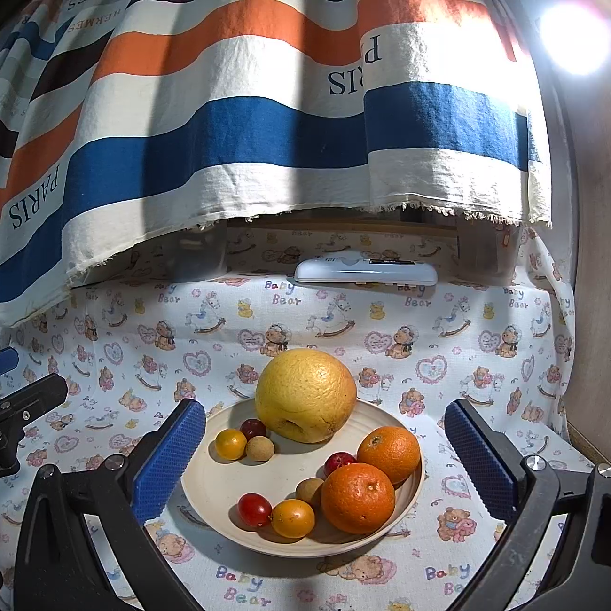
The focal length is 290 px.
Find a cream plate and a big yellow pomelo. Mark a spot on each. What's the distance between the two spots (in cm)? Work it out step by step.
Cream plate: at (213, 489), depth ~ 18.6 cm
Big yellow pomelo: at (305, 395), depth ~ 22.2 cm
Difference in the image plane ~ 10.4 cm
Depth difference = 22.2 - 18.6 = 3.6 cm
Total distance = sqrt(difference in the image plane**2 + depth difference**2) = sqrt(10.4**2 + 3.6**2) = 11.0 cm
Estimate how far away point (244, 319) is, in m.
0.289
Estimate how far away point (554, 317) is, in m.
0.290
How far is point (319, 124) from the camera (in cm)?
27.2
